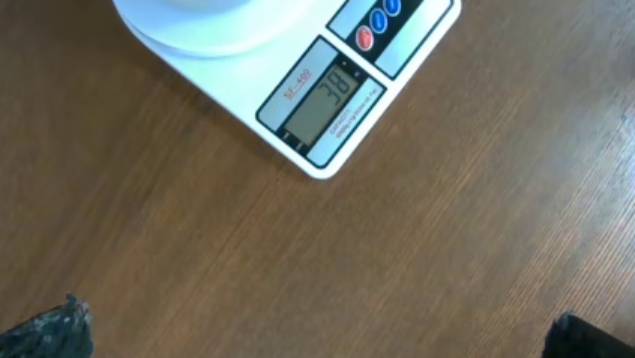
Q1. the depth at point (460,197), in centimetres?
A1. 31.8 centimetres

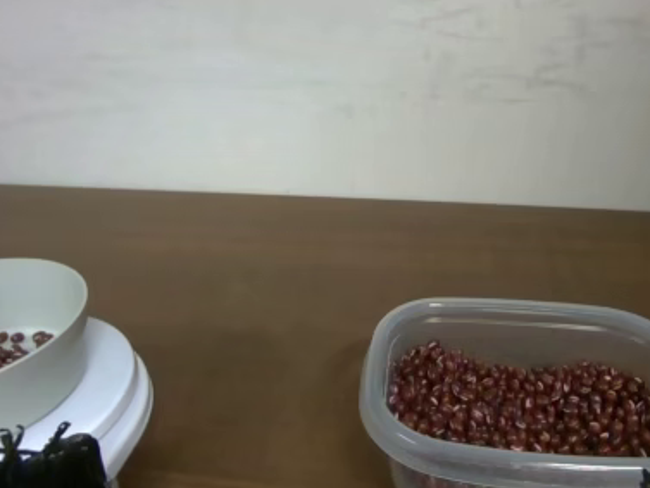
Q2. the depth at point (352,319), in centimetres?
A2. 42.7 centimetres

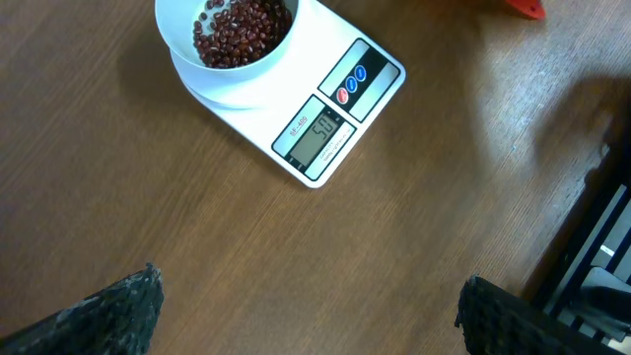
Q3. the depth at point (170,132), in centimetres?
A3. 34.1 centimetres

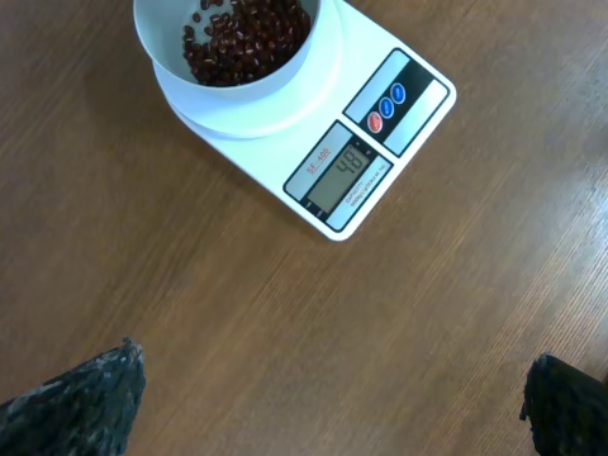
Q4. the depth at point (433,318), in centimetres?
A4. 30.7 centimetres

